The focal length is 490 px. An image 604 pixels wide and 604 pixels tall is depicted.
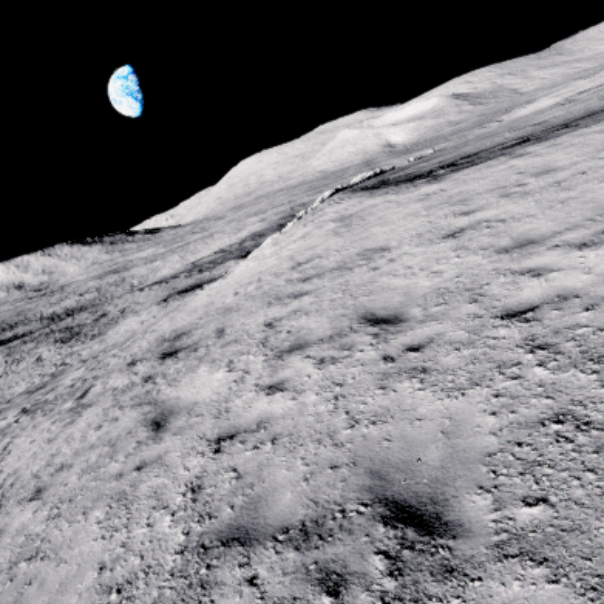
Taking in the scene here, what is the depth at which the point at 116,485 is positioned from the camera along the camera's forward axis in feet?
23.4

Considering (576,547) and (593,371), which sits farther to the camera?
(593,371)

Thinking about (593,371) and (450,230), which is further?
(450,230)

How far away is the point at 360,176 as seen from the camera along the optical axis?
31.9 m

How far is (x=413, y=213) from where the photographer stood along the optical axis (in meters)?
12.5

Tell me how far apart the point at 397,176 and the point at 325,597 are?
20765mm

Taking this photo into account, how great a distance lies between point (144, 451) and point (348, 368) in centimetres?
339

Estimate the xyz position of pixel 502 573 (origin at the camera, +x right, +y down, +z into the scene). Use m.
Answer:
(1.23, 1.64, 2.90)

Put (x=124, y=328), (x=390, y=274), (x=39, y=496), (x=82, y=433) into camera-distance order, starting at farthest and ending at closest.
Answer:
1. (x=124, y=328)
2. (x=82, y=433)
3. (x=390, y=274)
4. (x=39, y=496)

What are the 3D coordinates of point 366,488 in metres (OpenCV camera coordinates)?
(0.59, 1.61, 4.29)

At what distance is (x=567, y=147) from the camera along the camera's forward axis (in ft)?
36.1

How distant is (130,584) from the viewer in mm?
4787

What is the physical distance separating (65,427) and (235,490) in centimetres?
807

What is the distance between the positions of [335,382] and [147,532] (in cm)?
266

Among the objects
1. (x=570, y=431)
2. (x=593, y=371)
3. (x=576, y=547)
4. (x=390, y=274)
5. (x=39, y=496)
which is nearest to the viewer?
(x=576, y=547)

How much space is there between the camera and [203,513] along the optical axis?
5.27 meters

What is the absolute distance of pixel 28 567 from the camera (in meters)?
6.19

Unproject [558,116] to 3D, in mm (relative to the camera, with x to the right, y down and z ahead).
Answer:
(11269, -8144, 20034)

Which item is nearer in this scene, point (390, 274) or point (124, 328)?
point (390, 274)

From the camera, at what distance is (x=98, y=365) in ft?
71.7

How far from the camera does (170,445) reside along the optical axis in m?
7.53

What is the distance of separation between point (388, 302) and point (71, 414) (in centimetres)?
889

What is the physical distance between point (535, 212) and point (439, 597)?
23.9 ft
